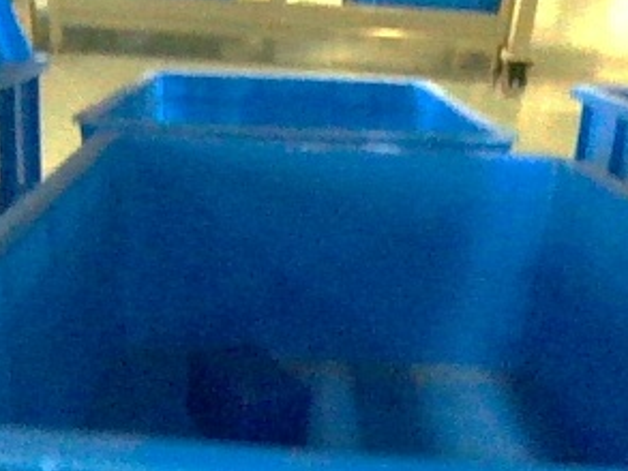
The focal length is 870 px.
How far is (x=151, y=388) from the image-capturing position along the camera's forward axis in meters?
0.55

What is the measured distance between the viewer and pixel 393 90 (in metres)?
0.99

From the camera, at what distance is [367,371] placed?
0.60m

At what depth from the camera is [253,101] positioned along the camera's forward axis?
3.294 feet

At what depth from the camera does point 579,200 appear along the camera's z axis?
0.55 meters

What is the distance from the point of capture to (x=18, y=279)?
13.32 inches

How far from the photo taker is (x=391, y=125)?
0.99m

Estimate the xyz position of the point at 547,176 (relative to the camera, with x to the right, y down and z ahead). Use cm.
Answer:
(15.2, -3.7, 58.8)

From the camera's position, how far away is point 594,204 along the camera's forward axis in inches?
20.61

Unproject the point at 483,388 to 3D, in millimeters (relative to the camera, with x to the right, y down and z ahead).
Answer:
(115, 105, 590)

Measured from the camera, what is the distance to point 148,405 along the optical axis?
0.53m
